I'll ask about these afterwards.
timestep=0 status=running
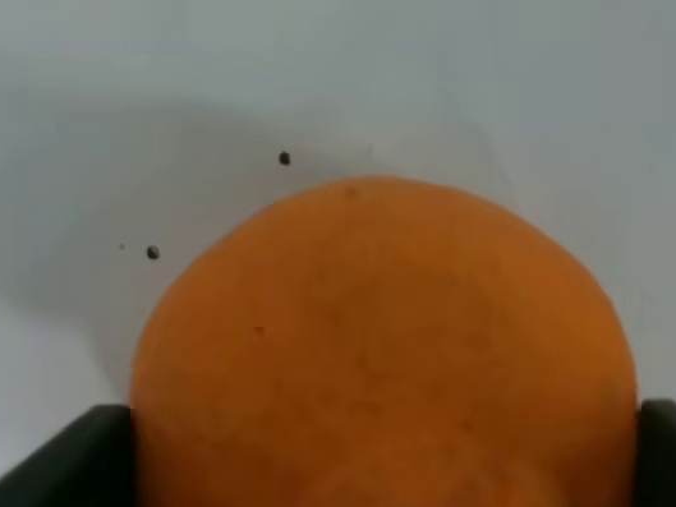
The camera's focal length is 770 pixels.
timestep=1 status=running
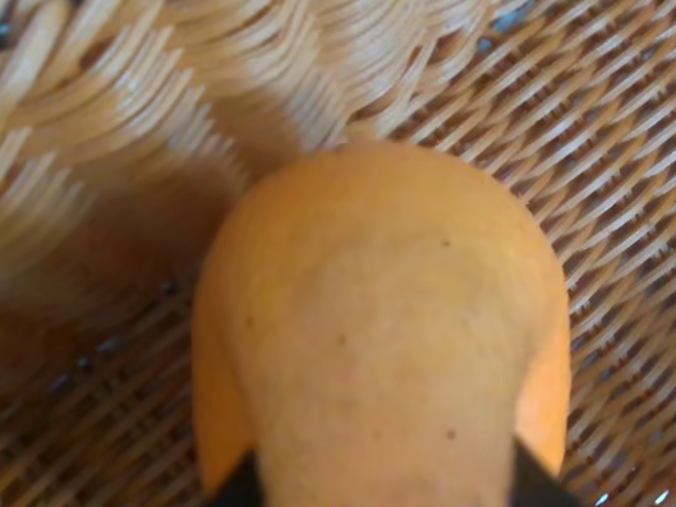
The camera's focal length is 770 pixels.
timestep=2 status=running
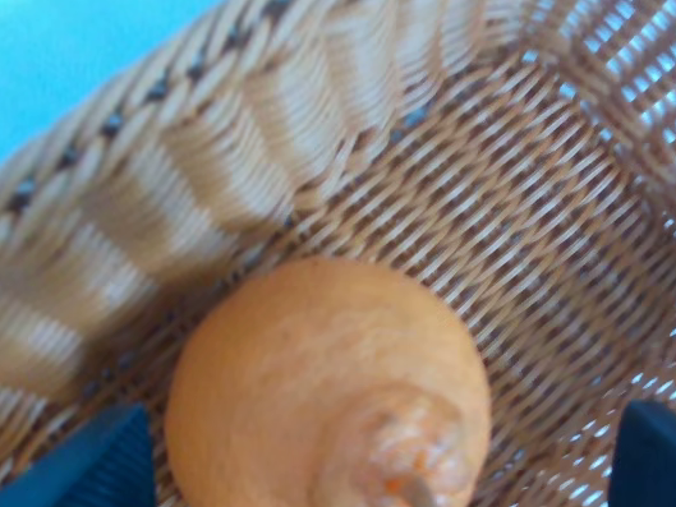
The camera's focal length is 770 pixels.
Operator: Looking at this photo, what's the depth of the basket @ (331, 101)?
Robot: 7.7 inches
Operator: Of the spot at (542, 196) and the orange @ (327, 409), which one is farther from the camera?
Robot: the spot at (542, 196)
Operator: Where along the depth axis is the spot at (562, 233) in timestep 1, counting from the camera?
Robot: 6.9 inches
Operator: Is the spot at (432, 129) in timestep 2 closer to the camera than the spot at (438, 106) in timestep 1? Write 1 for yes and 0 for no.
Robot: 0
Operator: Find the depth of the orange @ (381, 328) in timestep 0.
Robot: 4.5 inches
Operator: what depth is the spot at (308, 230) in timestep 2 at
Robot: 9.1 inches
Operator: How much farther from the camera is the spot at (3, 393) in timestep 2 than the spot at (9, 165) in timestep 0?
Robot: 1.7 inches
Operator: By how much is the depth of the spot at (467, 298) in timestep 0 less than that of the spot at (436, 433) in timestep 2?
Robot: 1.5 inches
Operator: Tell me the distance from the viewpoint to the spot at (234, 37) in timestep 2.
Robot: 5.9 inches
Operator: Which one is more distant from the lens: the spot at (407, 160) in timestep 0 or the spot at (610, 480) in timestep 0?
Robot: the spot at (407, 160) in timestep 0
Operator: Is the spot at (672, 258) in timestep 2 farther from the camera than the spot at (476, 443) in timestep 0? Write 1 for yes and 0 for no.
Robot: 1
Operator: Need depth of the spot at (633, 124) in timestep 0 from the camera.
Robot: 6.3 inches
